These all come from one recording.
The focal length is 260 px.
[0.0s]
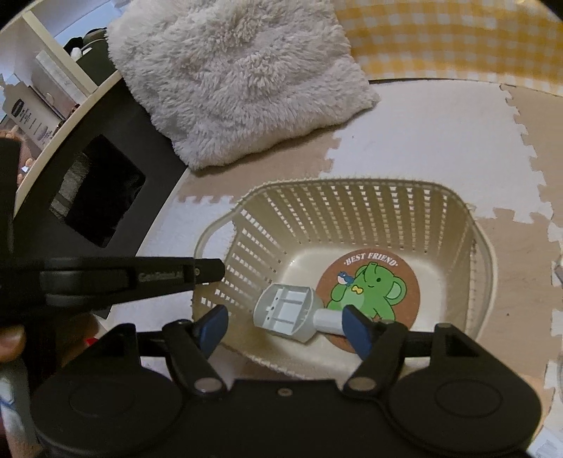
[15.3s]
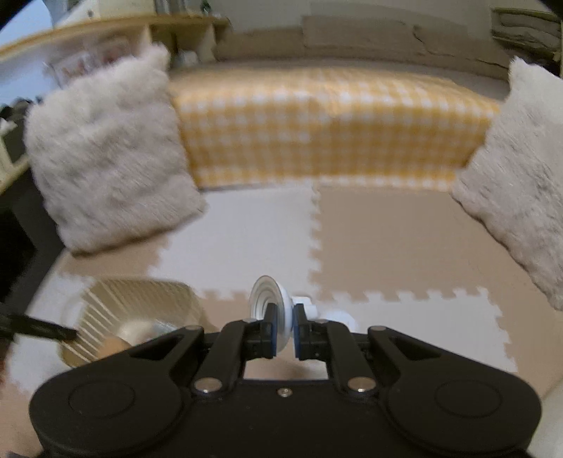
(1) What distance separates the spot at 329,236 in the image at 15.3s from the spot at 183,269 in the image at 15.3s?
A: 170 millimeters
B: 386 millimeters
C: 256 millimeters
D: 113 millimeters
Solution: C: 256 millimeters
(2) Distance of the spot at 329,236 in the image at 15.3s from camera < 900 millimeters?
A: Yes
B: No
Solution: A: Yes
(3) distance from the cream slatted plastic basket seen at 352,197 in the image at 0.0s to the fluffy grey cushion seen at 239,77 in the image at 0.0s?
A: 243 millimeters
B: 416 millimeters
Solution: A: 243 millimeters
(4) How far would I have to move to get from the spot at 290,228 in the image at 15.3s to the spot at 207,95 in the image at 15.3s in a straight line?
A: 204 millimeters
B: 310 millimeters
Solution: B: 310 millimeters
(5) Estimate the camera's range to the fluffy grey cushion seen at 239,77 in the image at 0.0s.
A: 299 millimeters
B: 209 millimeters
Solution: A: 299 millimeters
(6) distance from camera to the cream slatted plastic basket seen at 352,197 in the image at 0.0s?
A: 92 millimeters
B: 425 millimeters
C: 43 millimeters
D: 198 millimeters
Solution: D: 198 millimeters
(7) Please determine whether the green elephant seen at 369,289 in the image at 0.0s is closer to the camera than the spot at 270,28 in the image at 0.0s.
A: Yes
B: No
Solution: A: Yes
